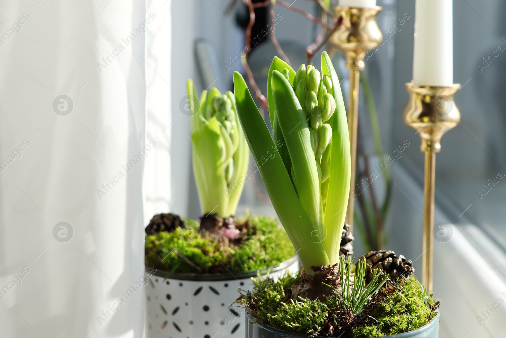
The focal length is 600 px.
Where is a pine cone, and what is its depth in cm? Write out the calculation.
Pixel: (388, 264)
Endpoints: (358, 258), (414, 269)
Apparent span = √((414 − 358)² + (269 − 258)²) = 57 px
Physical span ≈ 4.0 cm
Distance = focal length × physical span / apparent span = 600 × 4.0 / 57 = 42.1 cm
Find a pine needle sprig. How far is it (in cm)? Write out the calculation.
Pixel: (359, 285)
Endpoints: (357, 314), (360, 259)
Apparent span = √((360 − 357)² + (314 − 259)²) = 55 px
Physical span ≈ 3.6 cm
Distance = focal length × physical span / apparent span = 600 × 3.6 / 55 = 39.3 cm
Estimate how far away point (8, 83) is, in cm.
40.2
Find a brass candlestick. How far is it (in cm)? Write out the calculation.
Pixel: (354, 53)
Endpoints: (350, 225), (358, 9)
Apparent span = √((358 − 350)² + (225 − 9)²) = 216 px
Physical span ≈ 20.1 cm
Distance = focal length × physical span / apparent span = 600 × 20.1 / 216 = 55.8 cm
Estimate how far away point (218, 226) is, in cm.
56.9
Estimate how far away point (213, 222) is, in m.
0.572
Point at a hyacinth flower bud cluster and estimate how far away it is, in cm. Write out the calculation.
Pixel: (316, 113)
Endpoints: (309, 65), (325, 201)
Apparent span = √((325 − 309)² + (201 − 65)²) = 137 px
Physical span ≈ 9.4 cm
Distance = focal length × physical span / apparent span = 600 × 9.4 / 137 = 41.2 cm
